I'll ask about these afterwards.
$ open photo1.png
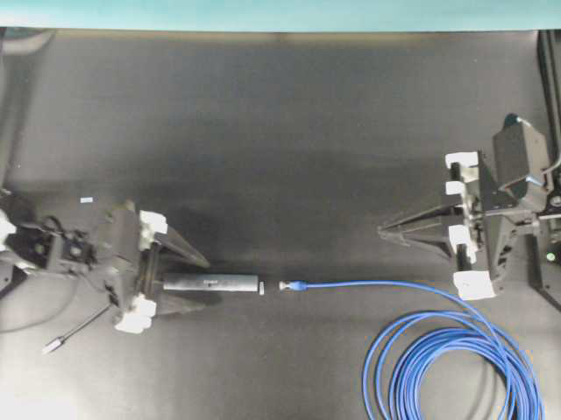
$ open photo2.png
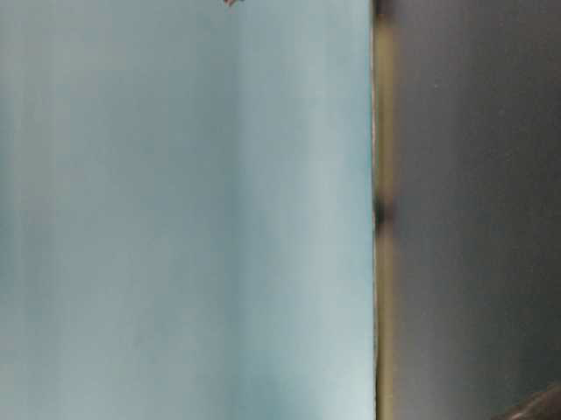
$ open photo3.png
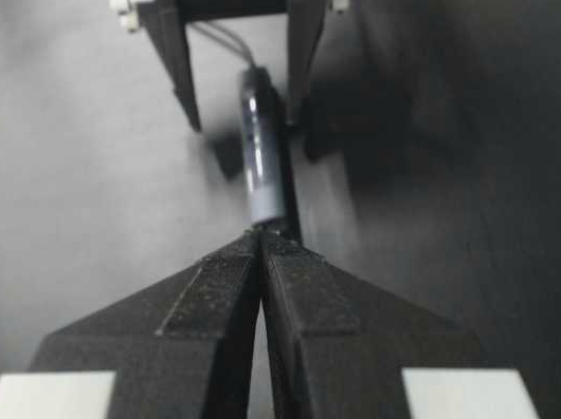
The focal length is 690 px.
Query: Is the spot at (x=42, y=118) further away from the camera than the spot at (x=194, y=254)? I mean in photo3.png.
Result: yes
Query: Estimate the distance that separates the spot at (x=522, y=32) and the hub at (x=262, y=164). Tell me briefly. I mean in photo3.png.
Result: The straight-line distance between the spot at (x=522, y=32) and the hub at (x=262, y=164) is 18.3 cm.
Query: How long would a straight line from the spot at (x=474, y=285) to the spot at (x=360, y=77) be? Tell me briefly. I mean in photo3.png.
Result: The distance separating the spot at (x=474, y=285) and the spot at (x=360, y=77) is roughly 16.0 cm.
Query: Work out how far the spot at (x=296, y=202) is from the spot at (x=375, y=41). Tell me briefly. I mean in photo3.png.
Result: Straight-line distance, the spot at (x=296, y=202) to the spot at (x=375, y=41): 12.8 cm.
